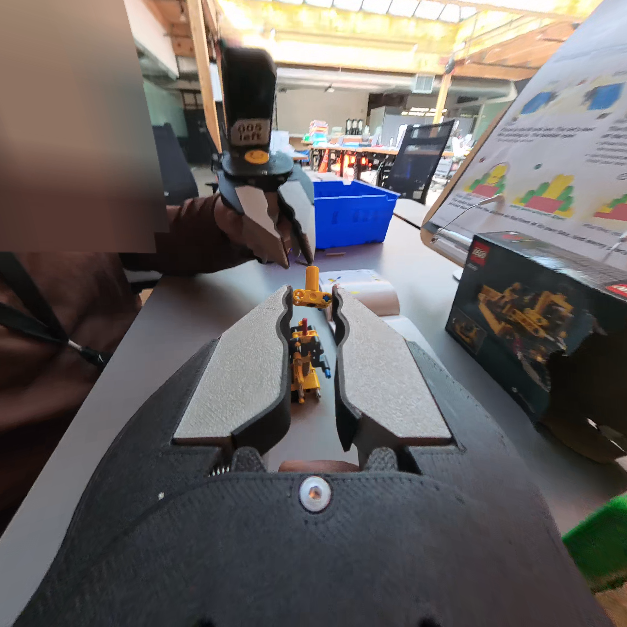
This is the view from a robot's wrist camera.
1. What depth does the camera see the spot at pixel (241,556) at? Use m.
It's about 0.042 metres away.
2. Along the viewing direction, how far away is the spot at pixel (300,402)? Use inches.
That's 9.1 inches.
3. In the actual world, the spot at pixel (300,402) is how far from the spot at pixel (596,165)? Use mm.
Looks like 380 millimetres.
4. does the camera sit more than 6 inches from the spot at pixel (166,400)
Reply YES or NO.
NO
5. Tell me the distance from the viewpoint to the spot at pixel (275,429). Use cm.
Estimated at 7.2 centimetres.
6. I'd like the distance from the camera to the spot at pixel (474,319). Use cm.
Estimated at 28.1 centimetres.
